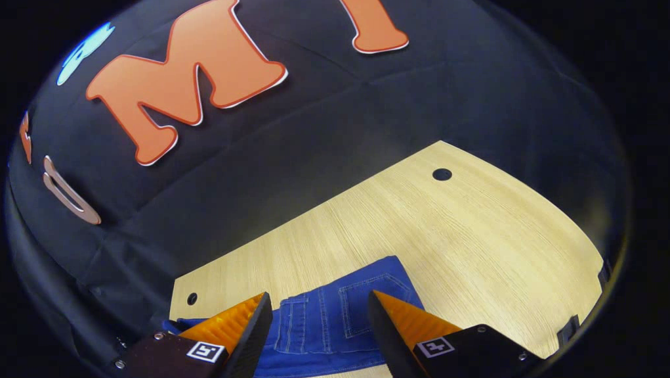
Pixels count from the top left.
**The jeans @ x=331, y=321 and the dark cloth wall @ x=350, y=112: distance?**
48.2 centimeters.

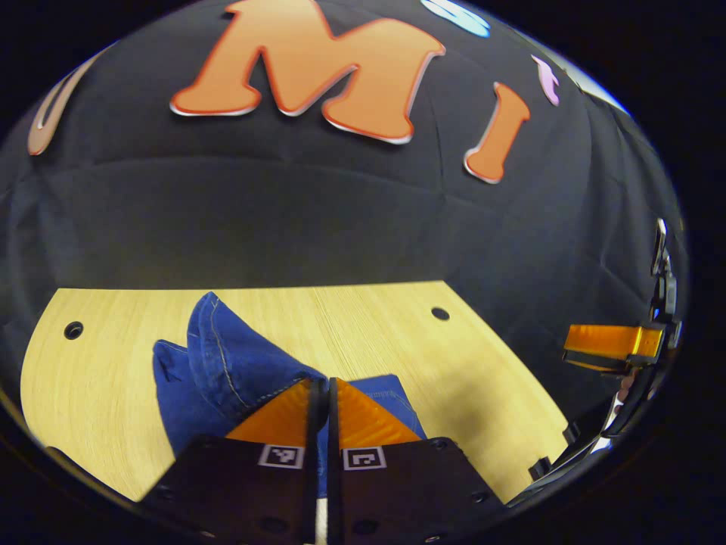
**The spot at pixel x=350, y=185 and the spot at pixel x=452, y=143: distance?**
24.5 centimeters.

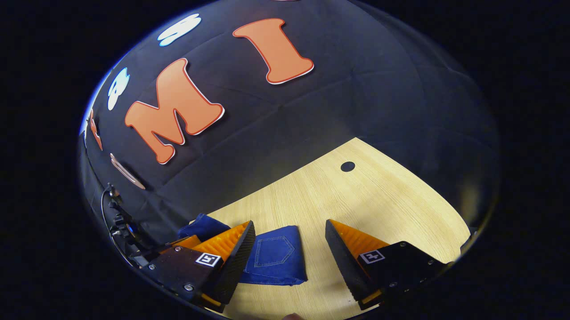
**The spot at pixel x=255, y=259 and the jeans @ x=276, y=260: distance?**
7.1 centimeters.

